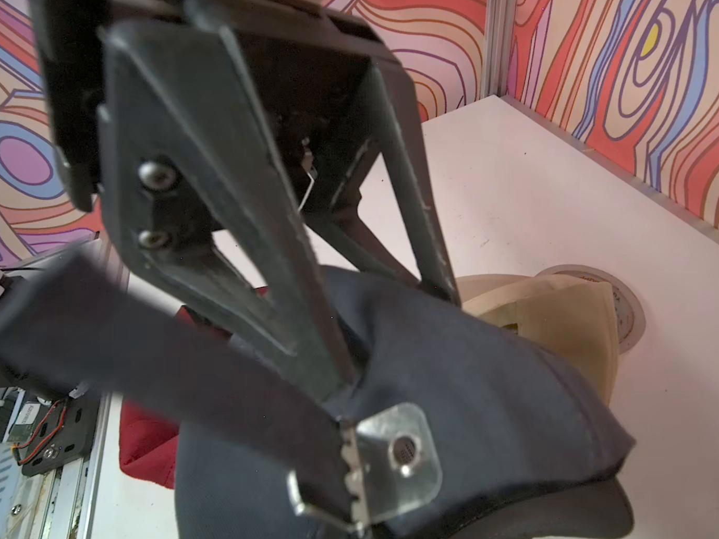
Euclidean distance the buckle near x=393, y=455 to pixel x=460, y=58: 73.1cm
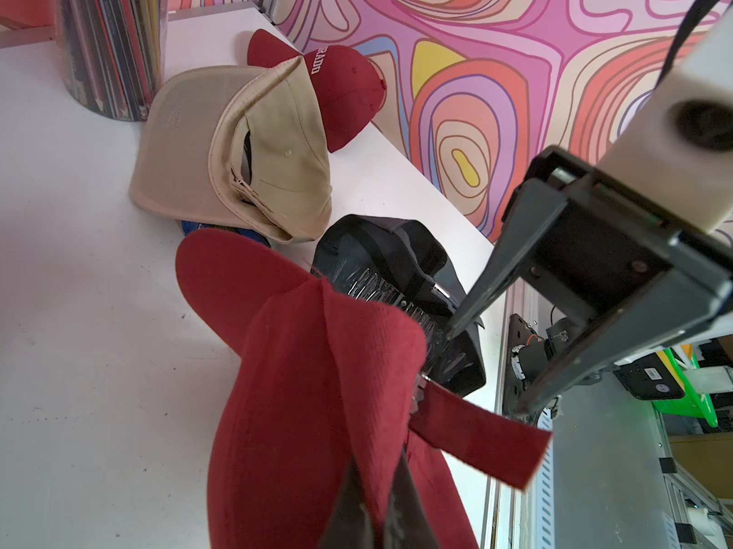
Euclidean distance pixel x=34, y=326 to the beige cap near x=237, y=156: 21.6cm
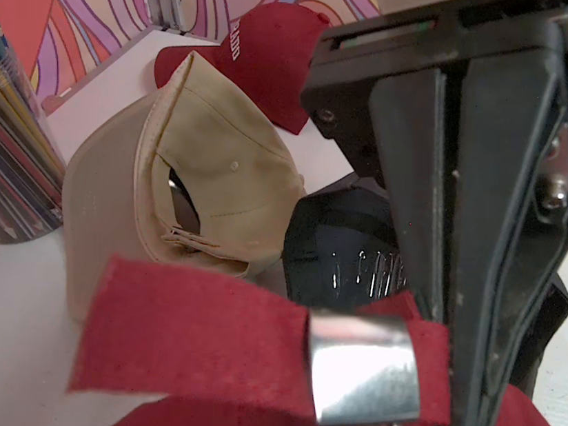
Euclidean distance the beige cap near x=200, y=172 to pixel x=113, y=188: 7.2cm
